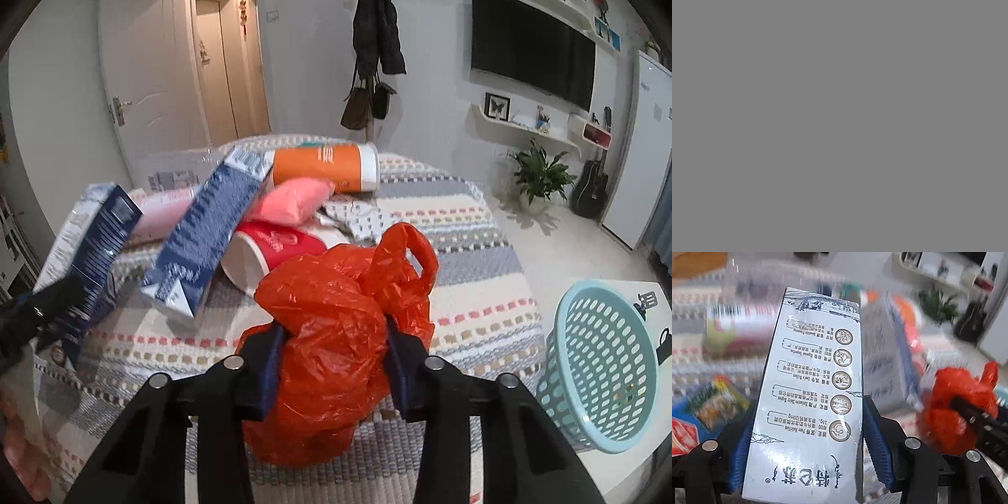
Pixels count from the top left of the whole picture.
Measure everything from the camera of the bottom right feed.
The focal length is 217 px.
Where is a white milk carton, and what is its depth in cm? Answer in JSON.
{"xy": [813, 384], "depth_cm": 11.3}
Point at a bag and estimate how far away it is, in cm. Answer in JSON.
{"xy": [950, 412], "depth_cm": 18.4}
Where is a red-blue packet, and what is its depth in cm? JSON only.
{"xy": [693, 415], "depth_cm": 13.7}
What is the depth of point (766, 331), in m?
0.21
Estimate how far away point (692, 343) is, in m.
0.22
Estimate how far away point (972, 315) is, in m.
1.99
